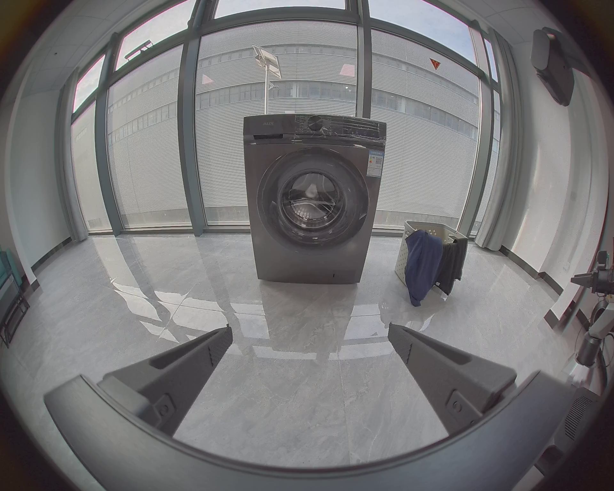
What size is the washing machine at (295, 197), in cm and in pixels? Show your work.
Real size ≈ 58.7 cm
Edge pixels: (247, 196), (377, 201)
Size in pixels = √((377 - 247)² + (201 - 196)²) = 130 px
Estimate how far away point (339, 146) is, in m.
0.60
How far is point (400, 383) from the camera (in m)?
0.45
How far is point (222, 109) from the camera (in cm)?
108.5
